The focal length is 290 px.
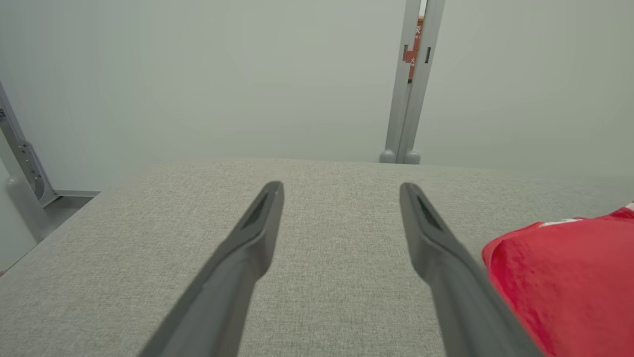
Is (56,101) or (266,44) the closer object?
(266,44)

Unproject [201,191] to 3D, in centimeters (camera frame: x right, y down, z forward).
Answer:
(-13.8, 1.5, 35.6)

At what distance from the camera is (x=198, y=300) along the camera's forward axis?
0.206 feet

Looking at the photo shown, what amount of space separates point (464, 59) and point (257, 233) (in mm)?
720

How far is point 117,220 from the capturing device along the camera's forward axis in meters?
0.31

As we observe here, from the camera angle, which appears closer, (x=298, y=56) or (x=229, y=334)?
(x=229, y=334)

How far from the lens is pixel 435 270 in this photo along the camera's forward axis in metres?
0.08

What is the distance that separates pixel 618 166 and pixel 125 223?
1.16 metres

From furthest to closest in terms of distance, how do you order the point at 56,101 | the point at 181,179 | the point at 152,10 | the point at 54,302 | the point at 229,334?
the point at 56,101 → the point at 152,10 → the point at 181,179 → the point at 54,302 → the point at 229,334

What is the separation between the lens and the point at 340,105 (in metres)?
0.71

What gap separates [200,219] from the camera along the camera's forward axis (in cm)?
30.6

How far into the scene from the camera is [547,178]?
40.3cm

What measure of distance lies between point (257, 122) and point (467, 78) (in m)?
0.52

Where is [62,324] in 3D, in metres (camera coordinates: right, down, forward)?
(-0.182, 0.104, 0.207)

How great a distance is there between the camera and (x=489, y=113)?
2.294ft

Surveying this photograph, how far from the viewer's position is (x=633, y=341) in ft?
0.47

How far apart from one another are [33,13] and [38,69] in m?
0.13

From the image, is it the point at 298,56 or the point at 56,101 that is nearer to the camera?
the point at 298,56

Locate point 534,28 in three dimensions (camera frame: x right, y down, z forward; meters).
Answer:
(0.477, -0.330, 0.597)

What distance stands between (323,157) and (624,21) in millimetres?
755

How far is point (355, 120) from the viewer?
72.5 centimetres

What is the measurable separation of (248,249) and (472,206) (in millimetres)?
316

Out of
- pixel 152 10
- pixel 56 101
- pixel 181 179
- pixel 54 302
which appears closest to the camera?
pixel 54 302
